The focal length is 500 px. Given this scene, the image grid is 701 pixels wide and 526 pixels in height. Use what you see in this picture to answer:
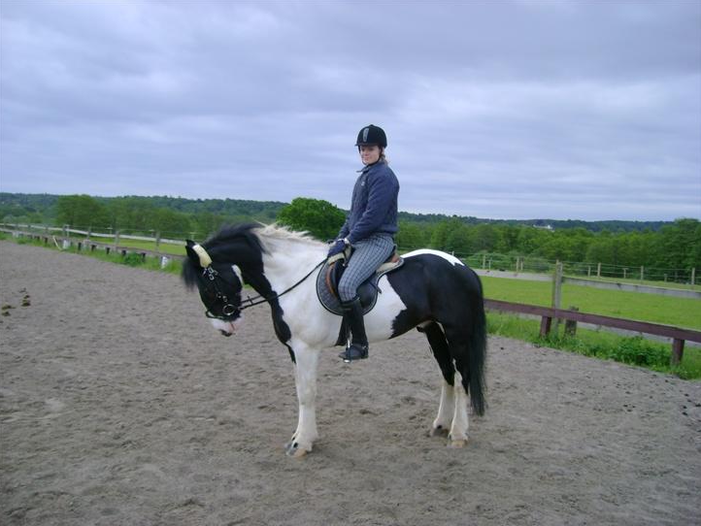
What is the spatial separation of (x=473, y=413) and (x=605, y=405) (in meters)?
1.81

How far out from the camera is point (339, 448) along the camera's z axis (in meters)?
4.57

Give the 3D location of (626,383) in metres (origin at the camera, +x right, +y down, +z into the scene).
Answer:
(3.81, 1.67, 6.86)

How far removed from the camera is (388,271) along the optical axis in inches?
183

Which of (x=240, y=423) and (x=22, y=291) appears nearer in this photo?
(x=240, y=423)

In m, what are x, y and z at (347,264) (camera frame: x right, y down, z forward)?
(-0.03, 0.01, 4.48)

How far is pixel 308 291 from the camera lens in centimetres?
450

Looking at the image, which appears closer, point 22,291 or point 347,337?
point 347,337

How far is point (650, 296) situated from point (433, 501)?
20275 mm

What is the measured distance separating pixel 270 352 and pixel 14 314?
206 inches

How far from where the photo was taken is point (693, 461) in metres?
4.51

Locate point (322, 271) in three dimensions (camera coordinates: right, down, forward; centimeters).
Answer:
(-25, 7, 448)

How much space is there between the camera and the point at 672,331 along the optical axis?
764 cm

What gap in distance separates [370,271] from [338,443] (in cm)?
168

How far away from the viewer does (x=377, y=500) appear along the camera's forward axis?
366cm

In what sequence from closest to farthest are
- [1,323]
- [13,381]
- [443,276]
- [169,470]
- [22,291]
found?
[169,470]
[443,276]
[13,381]
[1,323]
[22,291]

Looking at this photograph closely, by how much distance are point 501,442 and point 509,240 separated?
39424mm

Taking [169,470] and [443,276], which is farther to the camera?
[443,276]

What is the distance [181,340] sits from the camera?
8.35m

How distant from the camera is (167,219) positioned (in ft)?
158

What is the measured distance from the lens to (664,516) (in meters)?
3.56

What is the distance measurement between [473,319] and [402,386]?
1.97 meters

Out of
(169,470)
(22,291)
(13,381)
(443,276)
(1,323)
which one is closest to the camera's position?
(169,470)
